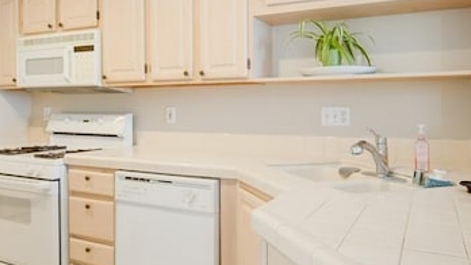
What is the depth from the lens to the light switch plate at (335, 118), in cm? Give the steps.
Edges: (320, 116), (350, 116)
Actual span across the view ≈ 17.5 cm
Apparent span = 350 − 320 = 30 px
Focal length ≈ 390 px
Distance = focal length × actual span / apparent span = 390 × 17.5 / 30 = 227.5 cm
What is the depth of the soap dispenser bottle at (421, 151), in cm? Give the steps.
Edges: (421, 124), (421, 172)
Actual span across the view ≈ 23.6 cm
Apparent span = 172 − 124 = 48 px
Distance = focal length × actual span / apparent span = 390 × 23.6 / 48 = 191.8 cm
